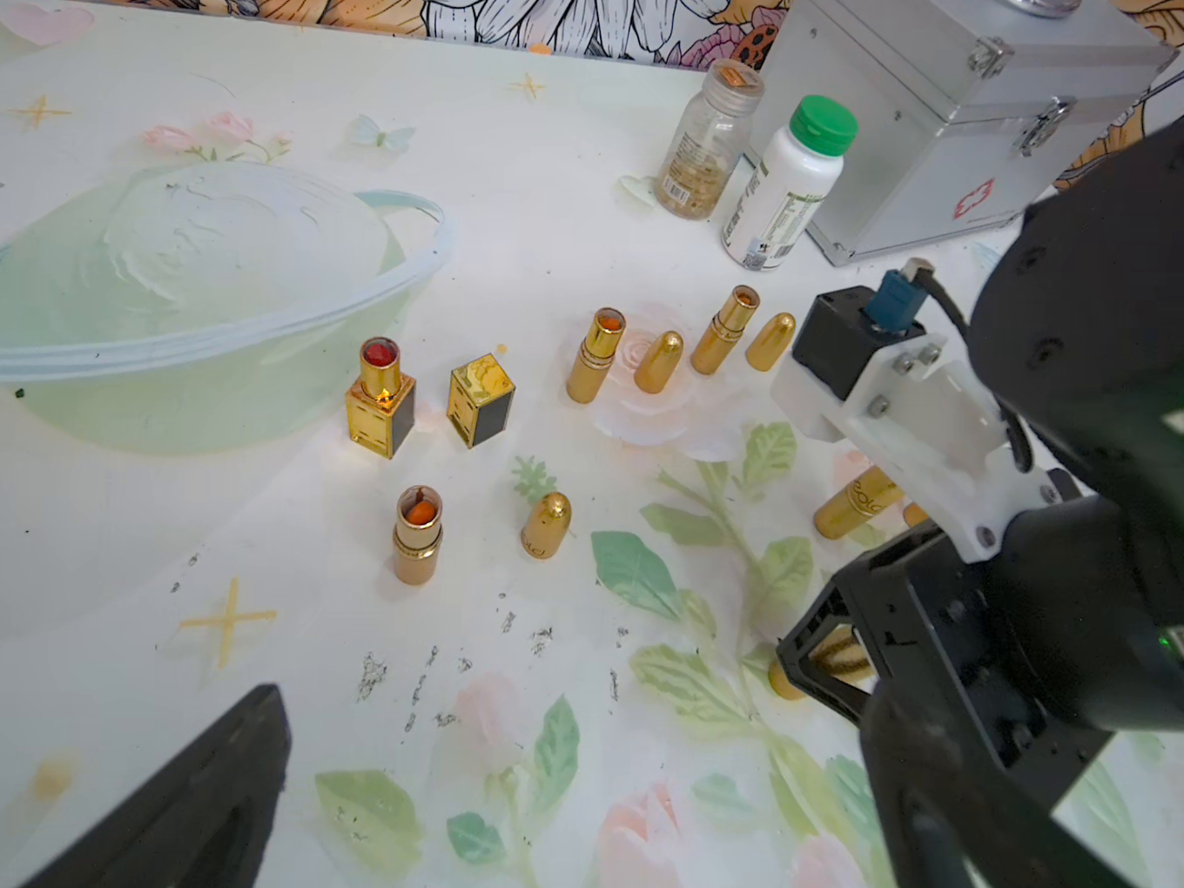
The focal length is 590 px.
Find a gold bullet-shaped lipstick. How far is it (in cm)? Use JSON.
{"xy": [736, 312], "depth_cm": 33.2}
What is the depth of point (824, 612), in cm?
21.5
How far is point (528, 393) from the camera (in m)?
0.331
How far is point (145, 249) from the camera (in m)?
0.321
